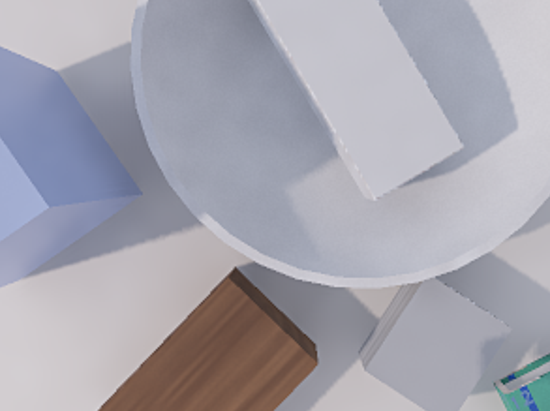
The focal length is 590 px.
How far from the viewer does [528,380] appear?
199 millimetres

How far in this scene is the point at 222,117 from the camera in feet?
0.637

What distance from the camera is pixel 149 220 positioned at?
0.674 feet

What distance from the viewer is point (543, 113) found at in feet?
0.594

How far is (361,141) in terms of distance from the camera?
17.0cm

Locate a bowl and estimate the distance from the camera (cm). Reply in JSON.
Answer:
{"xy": [449, 6], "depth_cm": 19.4}

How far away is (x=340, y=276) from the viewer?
0.177 metres

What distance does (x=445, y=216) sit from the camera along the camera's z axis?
18.7 centimetres

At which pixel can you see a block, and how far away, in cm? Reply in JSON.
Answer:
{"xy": [432, 346], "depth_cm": 18.6}
